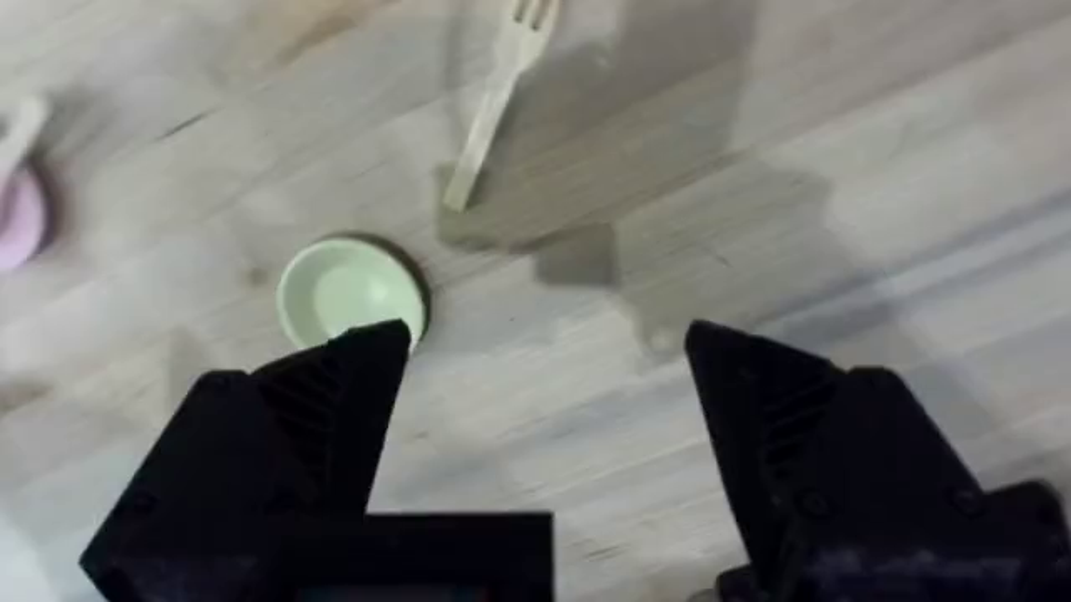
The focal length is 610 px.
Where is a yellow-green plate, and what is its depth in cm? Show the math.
Location: (348, 290)
Edge pixels: (276, 288), (427, 292)
Size in pixels = √((427 − 276)² + (292 − 288)²) = 151 px
Physical size ≈ 8.1 cm
Depth = focal length × physical size / size in pixels = 610 × 8.1 / 151 = 32.7 cm
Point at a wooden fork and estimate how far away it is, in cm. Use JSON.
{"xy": [504, 91], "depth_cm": 29.1}
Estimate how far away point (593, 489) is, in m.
0.37
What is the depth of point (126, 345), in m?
0.36
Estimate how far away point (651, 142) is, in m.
0.30
